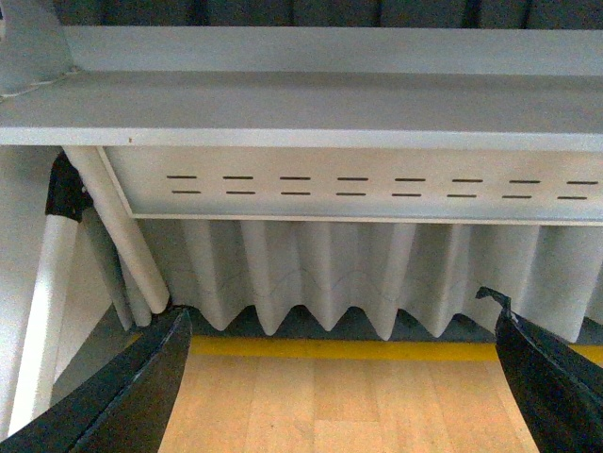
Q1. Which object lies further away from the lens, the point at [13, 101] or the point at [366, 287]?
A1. point at [366, 287]

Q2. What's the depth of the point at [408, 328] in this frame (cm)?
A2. 81.3

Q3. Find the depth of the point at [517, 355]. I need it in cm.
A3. 8.7

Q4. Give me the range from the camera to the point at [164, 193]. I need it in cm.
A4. 56.1

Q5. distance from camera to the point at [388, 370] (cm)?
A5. 74.7

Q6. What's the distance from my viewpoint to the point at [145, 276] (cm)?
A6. 64.8

